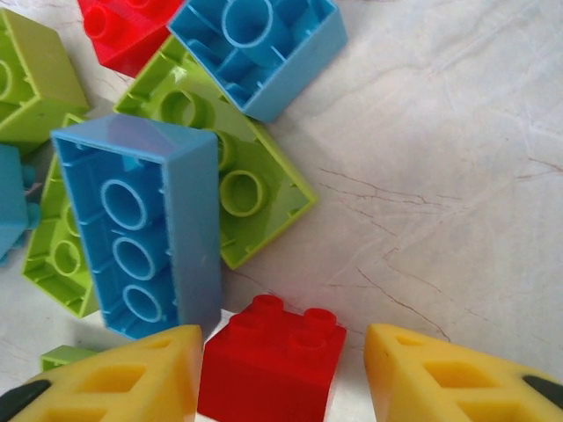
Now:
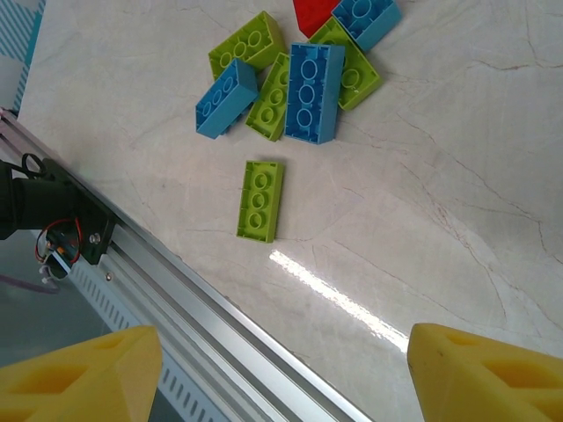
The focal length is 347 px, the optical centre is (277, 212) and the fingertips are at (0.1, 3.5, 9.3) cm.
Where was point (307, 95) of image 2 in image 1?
[136, 262]
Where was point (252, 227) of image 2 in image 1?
out of view
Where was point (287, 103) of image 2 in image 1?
[91, 268]
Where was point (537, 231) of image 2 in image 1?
out of view
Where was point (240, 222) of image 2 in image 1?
out of view
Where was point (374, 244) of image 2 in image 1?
out of view
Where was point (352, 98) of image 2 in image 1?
[255, 247]
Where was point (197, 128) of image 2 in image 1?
out of view
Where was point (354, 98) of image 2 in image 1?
[259, 247]
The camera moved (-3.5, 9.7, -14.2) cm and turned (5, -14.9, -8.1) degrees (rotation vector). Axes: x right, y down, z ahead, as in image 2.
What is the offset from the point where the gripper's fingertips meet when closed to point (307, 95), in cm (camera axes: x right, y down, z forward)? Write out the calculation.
Same point in image 1: (136, 262)
Lens distortion: small
With the camera's turn undone = (136, 262) rotated by (-5, 14.9, 8.1) degrees = (224, 276)
Parallax in y = 276 - 95 = 181 px
Pixels from centre = 276 - 212 = 64 px
Depth = (focal length × move down - pixels from centre × move ahead) / parallax = (347 × 9.7 - 64 × (-14.2)) / 181 = (3365.9 - (-908.8)) / 181 = 4274.7 / 181 = 23.6 cm
Right of the camera = (x - centre x) × depth / focal length = (307 - 277) × 23.6 / 347 = 2.0 cm
Down from the camera = (y - centre y) × depth / focal length = (95 - 212) × 23.6 / 347 = -8.0 cm
Offset = (right, down, depth) - fingertips = (2.0, -8.0, 23.6) - (0.1, 3.5, 9.3) = (1.9, -11.5, 14.3) cm
Between the fingers? no
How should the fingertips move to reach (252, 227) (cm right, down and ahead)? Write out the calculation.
Same point in image 1: out of view, so can't triangulate
Depth by eye ≈ 27.9 cm
Right of the camera = (x - centre x) × depth / focal length = (252 - 277) × 27.9 / 347 = -2.0 cm
Down from the camera = (y - centre y) × depth / focal length = (227 - 212) × 27.9 / 347 = 1.2 cm
Offset = (right, down, depth) - fingertips = (-2.0, 1.2, 27.9) - (0.1, 3.5, 9.3) = (-2.1, -2.3, 18.6) cm
Between the fingers? no
